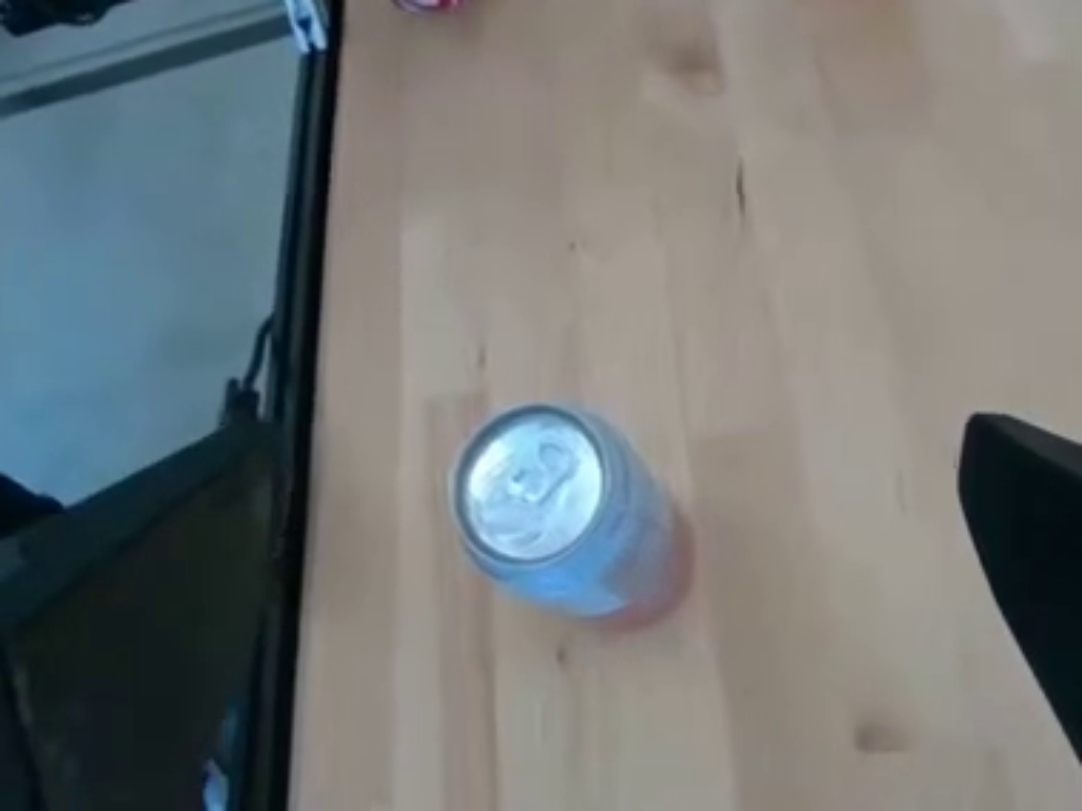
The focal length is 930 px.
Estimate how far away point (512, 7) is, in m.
0.577
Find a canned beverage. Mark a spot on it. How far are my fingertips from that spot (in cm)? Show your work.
Where the fingertips would meet: at (632, 452), depth ≈ 10.9 cm
Canned beverage: at (575, 529), depth ≈ 28.9 cm
Ahead = object depth - fingertip depth = 28.9 - 10.9 = 18.0 cm
Right of the fingertips ≈ 0.0 cm
Down from the fingertips ≈ 5.5 cm
Straight-line distance = sqrt(ahead^2 + right^2 + down^2) = sqrt(18.0^2 + 0.0^2 + 5.5^2) = 18.8 cm
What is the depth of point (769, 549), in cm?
38.3
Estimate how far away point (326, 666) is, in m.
0.416
